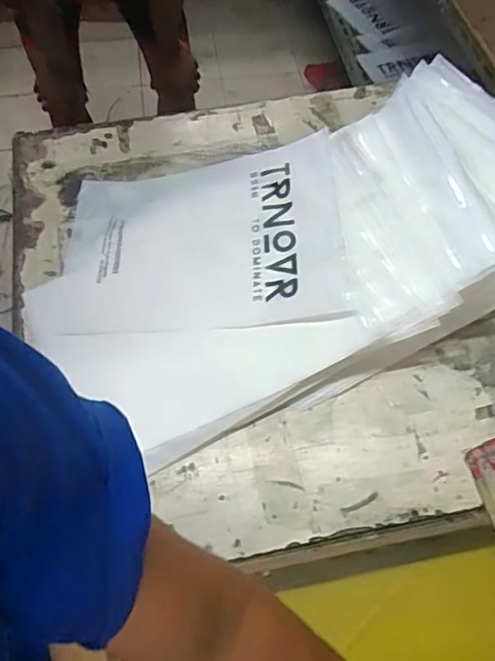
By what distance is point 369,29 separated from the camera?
1536mm

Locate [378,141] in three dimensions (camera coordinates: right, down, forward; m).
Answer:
(0.154, -0.223, 0.680)

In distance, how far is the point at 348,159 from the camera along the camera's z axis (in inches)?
26.80

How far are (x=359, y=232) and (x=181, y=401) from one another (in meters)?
0.275

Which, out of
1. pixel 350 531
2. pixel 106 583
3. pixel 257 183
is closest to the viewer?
pixel 106 583

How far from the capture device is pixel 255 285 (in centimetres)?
68.0

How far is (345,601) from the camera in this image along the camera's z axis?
57.2 cm

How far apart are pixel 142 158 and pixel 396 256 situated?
0.386 meters

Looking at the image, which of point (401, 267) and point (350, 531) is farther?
point (401, 267)

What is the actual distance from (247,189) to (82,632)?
0.569m

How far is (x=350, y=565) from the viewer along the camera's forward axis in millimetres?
576

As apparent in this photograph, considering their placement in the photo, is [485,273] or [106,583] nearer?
[106,583]

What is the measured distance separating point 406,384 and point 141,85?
1642mm

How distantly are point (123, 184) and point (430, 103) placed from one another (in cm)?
41.1

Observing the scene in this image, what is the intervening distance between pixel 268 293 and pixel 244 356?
81 mm

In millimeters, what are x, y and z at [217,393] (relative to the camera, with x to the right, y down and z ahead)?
(-32, 67, 629)

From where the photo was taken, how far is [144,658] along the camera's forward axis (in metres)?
0.305

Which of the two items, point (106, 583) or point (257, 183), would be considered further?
point (257, 183)

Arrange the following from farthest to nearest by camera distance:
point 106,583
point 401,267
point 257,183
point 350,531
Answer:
point 257,183
point 401,267
point 350,531
point 106,583

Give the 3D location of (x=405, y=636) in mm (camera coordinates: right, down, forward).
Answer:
(150, 291, 572)

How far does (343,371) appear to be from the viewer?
2.148 ft

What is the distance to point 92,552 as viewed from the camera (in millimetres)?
246

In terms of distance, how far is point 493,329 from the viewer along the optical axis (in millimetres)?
692
